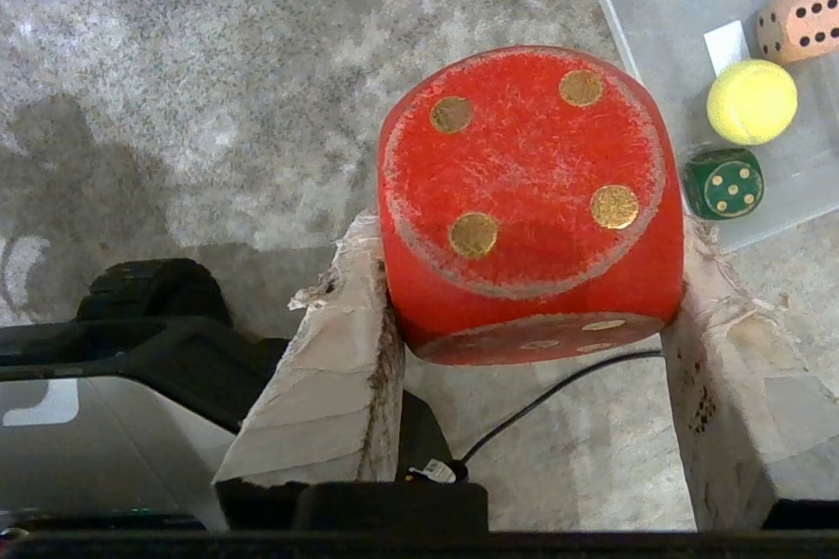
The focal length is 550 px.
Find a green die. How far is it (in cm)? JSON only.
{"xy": [722, 176], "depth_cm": 42.9}
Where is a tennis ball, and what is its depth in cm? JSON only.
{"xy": [752, 91], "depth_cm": 40.4}
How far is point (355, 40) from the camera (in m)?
0.467
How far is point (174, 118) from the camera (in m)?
0.497
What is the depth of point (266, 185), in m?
0.511
